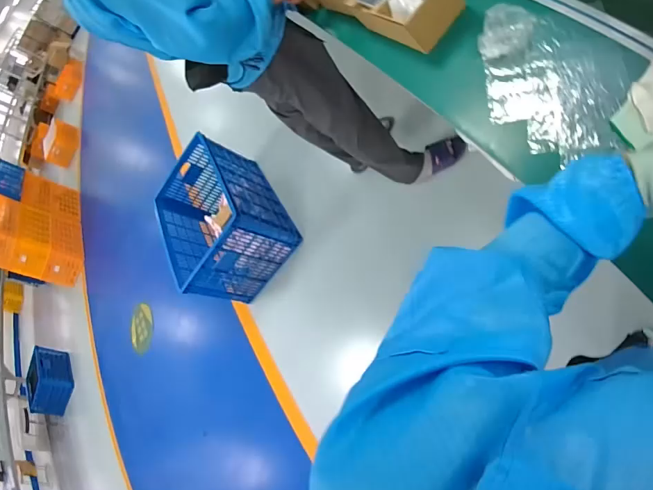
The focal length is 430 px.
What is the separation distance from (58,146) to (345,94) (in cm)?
780.9

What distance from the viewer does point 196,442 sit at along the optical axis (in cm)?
249.1

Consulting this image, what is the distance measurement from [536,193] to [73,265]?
5744 millimetres

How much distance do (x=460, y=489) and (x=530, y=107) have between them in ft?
2.106

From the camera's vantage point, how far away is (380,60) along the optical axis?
918 millimetres

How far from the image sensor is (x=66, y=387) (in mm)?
4773

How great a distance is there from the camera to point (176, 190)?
2471mm

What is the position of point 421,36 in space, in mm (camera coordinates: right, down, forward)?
(184, -406, 751)

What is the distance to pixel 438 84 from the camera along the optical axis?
0.780 m

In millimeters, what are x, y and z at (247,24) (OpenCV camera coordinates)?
(-194, -509, 892)

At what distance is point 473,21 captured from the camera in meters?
0.732

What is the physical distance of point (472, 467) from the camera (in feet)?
0.538

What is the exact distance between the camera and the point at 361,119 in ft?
4.552

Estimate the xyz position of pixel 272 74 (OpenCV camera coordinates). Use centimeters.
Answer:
(-15.5, -46.3, 110.0)

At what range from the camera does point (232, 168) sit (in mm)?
2202
